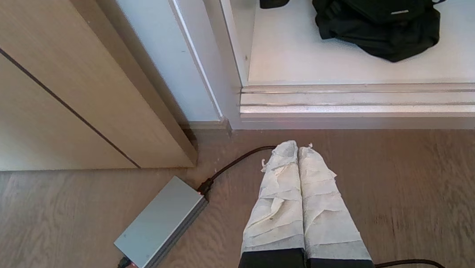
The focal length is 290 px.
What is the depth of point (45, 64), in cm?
42.1
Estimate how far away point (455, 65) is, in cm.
76.0
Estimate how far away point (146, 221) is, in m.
0.665
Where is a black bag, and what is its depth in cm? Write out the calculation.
Pixel: (390, 26)
Opposite edges: (319, 31), (439, 31)
Apparent span = 439 - 319 = 120 px
Real span ≈ 32.2 cm
Depth = focal length * real span / apparent span = 290 * 32.2 / 120 = 77.8 cm
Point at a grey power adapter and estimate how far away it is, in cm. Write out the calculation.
Pixel: (149, 238)
Opposite edges: (130, 259), (193, 189)
Apparent span = sqrt((193 - 130)^2 + (259 - 189)^2) = 94 px
Real span ≈ 20.5 cm
Depth = focal length * real span / apparent span = 290 * 20.5 / 94 = 63.2 cm
